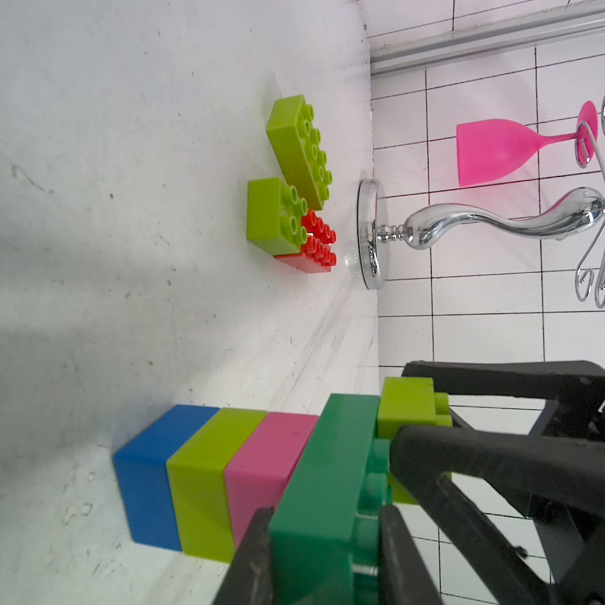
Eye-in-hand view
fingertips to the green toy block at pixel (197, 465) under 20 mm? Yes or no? No
